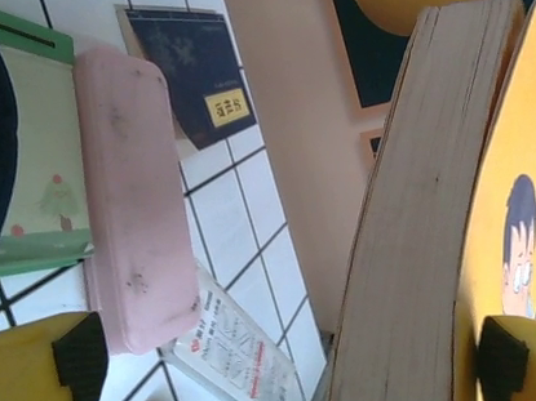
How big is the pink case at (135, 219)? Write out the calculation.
Actual span: about 20.1 cm
Edges: (117, 52), (149, 350)
Apparent span = sqrt((149 - 117)^2 + (350 - 52)^2) = 300 px
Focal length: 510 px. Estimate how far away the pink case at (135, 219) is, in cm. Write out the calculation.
Depth = focal length * actual span / apparent span = 510 * 20.1 / 300 = 34.2 cm
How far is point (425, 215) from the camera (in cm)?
8.7
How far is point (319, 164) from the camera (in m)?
0.70
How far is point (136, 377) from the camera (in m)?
0.35
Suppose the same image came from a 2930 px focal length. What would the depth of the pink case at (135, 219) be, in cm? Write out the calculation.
Depth = focal length * actual span / apparent span = 2930 * 20.1 / 300 = 196.3 cm
